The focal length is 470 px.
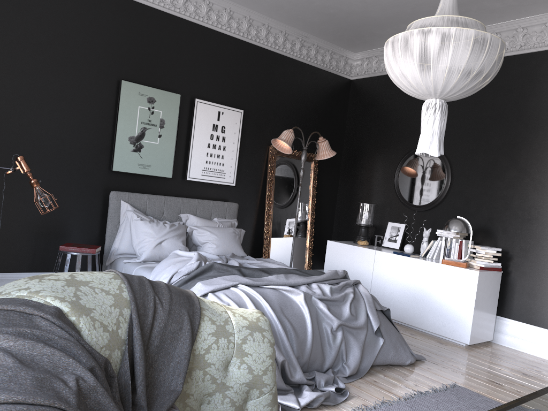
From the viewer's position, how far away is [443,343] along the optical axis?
216 inches

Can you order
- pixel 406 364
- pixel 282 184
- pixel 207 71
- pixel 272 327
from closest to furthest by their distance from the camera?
1. pixel 272 327
2. pixel 406 364
3. pixel 207 71
4. pixel 282 184

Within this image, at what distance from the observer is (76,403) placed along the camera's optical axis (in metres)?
1.00

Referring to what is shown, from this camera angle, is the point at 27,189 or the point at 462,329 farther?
the point at 462,329

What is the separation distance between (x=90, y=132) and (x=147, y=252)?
1537 millimetres

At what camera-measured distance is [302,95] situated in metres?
7.27

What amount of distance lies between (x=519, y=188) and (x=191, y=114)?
4150 mm

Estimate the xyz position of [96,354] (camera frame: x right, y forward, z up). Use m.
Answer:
(-0.47, 1.24, -0.36)

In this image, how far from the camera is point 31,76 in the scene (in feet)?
16.2

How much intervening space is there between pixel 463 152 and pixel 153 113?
4.02 meters

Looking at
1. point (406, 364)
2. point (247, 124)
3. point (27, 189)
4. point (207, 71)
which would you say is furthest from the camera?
point (247, 124)

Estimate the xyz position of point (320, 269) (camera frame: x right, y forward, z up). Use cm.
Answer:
(78, 793, -91)

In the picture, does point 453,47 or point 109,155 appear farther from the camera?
point 109,155

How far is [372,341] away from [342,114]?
4547 mm

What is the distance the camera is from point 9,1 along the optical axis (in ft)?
15.6

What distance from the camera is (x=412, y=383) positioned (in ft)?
13.4

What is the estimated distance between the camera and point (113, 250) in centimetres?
534

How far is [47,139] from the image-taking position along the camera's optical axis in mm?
5100

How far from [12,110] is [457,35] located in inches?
169

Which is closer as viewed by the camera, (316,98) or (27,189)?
(27,189)

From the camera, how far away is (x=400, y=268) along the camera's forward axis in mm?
6144

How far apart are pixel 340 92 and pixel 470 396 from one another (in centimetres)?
523

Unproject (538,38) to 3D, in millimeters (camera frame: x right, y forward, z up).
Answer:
(3112, 5592, 2083)
